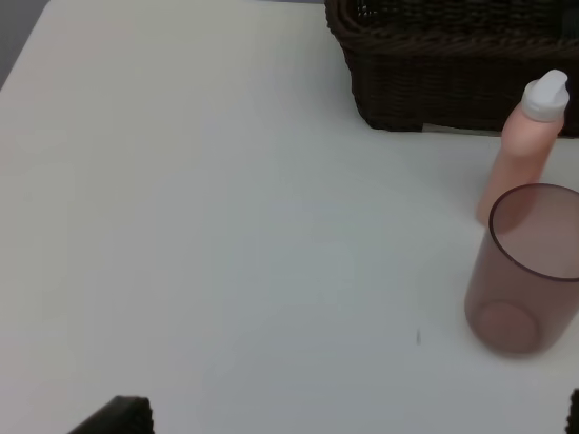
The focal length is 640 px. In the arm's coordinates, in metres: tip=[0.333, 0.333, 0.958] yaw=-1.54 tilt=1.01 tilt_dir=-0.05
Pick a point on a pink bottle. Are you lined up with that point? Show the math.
Pink bottle: pixel (532, 129)
Spot straight below the gripper: below the image
Offset right in the image ≈ 0.139 m
Offset up in the image ≈ 0.248 m
Image right, in the arm's axes = (cos(yaw), sin(yaw)) = (cos(-1.54), sin(-1.54)) = (0.031, -1.000)
Image up, in the arm's axes = (-sin(yaw), cos(yaw)) = (1.000, 0.031)
Move = offset right × image right + offset up × image up = 0.139 × (0.031, -1.000) + 0.248 × (1.000, 0.031) = (0.252, -0.131) m
Target = tip + move = (0.333, 0.333) + (0.252, -0.131) = (0.585, 0.202) m
Distance to move = √(0.252² + (-0.131)²) = 0.284 m
Lined up (within 0.02 m)? 0.284 ≥ 0.02, so no
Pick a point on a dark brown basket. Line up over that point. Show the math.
Dark brown basket: pixel (453, 63)
Spot straight below the gripper: below the image
Offset right in the image ≈ 0.101 m
Offset up in the image ≈ 0.325 m
Image right, in the arm's axes = (cos(yaw), sin(yaw)) = (cos(-1.54), sin(-1.54)) = (0.031, -1.000)
Image up, in the arm's axes = (-sin(yaw), cos(yaw)) = (1.000, 0.031)
Move = offset right × image right + offset up × image up = 0.101 × (0.031, -1.000) + 0.325 × (1.000, 0.031) = (0.328, -0.091) m
Target = tip + move = (0.333, 0.333) + (0.328, -0.091) = (0.661, 0.242) m
Distance to move = √(0.328² + (-0.091)²) = 0.340 m
Lined up already (within 0.02 m)? 0.340 ≥ 0.02, so no
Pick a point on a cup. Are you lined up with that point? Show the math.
Cup: pixel (548, 248)
Spot straight below the gripper: below the image
Offset right in the image ≈ 0.143 m
Offset up in the image ≈ 0.173 m
Image right, in the arm's axes = (cos(yaw), sin(yaw)) = (cos(-1.54), sin(-1.54)) = (0.031, -1.000)
Image up, in the arm's axes = (-sin(yaw), cos(yaw)) = (1.000, 0.031)
Move = offset right × image right + offset up × image up = 0.143 × (0.031, -1.000) + 0.173 × (1.000, 0.031) = (0.177, -0.138) m
Target = tip + move = (0.333, 0.333) + (0.177, -0.138) = (0.510, 0.195) m
Distance to move = √(0.177² + (-0.138)²) = 0.224 m
Lined up (within 0.02 m)? 0.224 ≥ 0.02, so no
